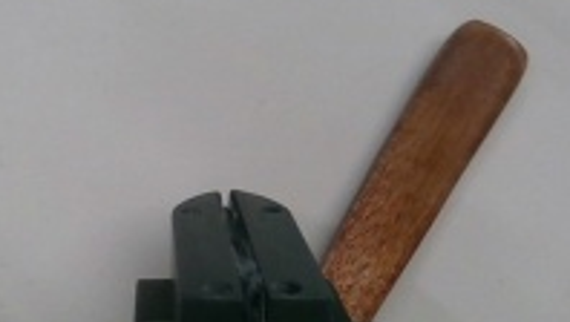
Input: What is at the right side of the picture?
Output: A brown, wooden-looking handle or stick with a rounded end.
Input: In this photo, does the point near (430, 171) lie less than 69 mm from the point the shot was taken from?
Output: no
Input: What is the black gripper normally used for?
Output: It is used to grasp and hold objects.
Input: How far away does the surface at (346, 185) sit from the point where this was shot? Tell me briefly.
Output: Around 127 mm.
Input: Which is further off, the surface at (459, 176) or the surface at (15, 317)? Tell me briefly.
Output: Farther: the surface at (459, 176)
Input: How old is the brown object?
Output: Can't tell from the photo.
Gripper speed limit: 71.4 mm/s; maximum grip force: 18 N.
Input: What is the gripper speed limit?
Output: 71.4 mm/s
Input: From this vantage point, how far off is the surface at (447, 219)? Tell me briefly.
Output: Roughly 127 mm from the viewpoint.
